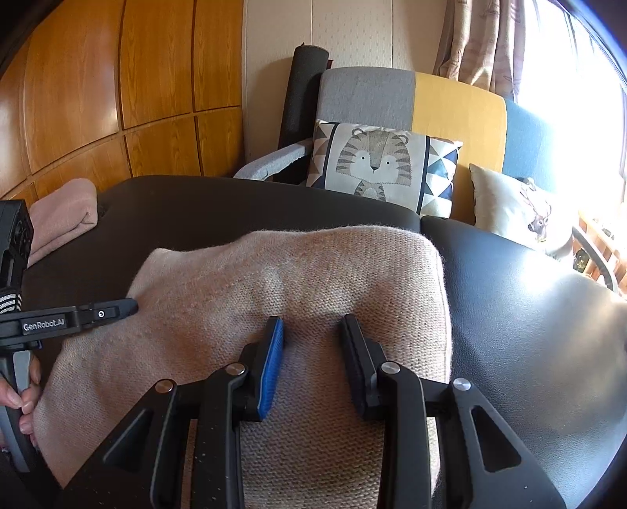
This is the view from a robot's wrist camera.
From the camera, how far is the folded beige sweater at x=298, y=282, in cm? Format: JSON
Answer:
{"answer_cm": 13.5}
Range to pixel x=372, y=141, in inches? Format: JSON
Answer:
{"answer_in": 27.5}
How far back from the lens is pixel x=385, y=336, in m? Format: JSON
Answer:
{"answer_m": 0.105}
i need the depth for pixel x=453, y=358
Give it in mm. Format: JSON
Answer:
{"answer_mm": 163}
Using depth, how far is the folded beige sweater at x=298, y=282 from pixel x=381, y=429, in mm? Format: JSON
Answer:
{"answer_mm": 88}
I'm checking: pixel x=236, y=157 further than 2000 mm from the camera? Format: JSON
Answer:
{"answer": false}
